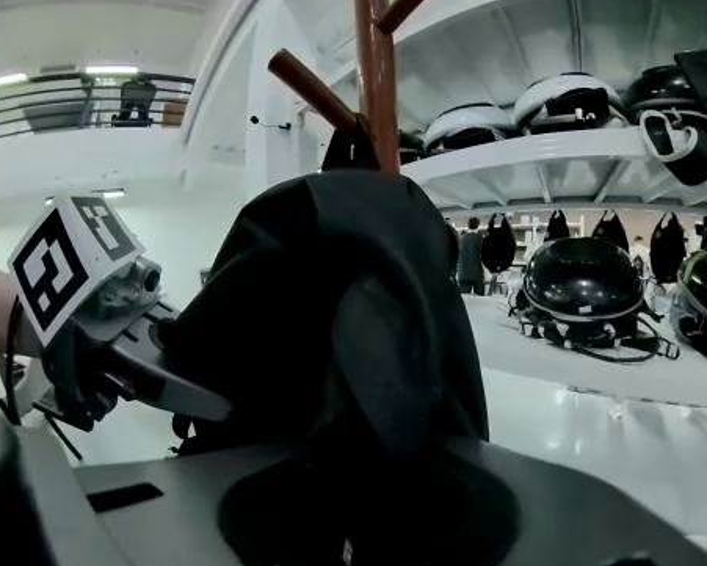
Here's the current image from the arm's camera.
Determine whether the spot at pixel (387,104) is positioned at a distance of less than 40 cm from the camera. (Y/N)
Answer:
Y
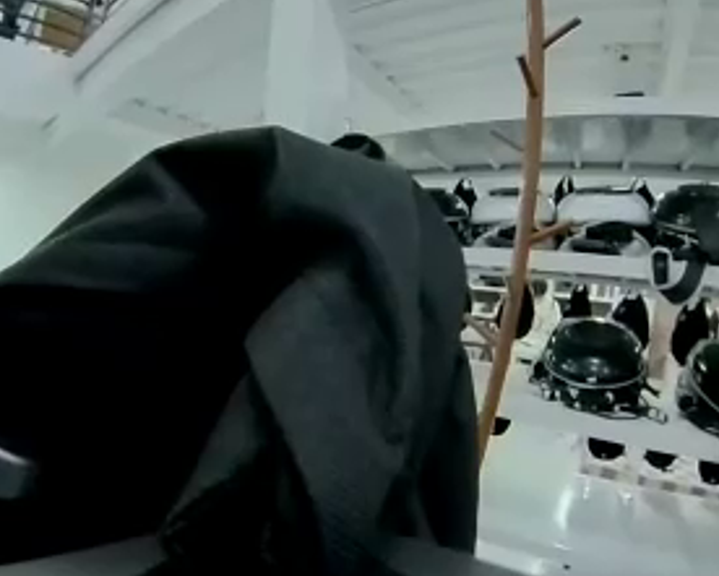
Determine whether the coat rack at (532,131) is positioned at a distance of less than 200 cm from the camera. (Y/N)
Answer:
Y
